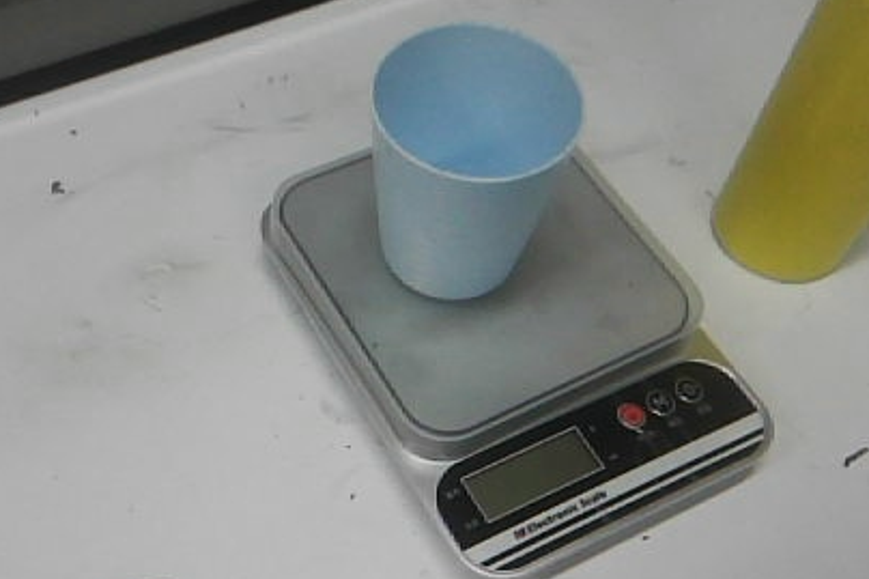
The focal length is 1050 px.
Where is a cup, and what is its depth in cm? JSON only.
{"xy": [476, 104], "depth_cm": 40.4}
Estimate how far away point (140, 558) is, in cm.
40.1
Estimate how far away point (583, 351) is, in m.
0.419
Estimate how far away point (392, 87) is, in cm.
37.8
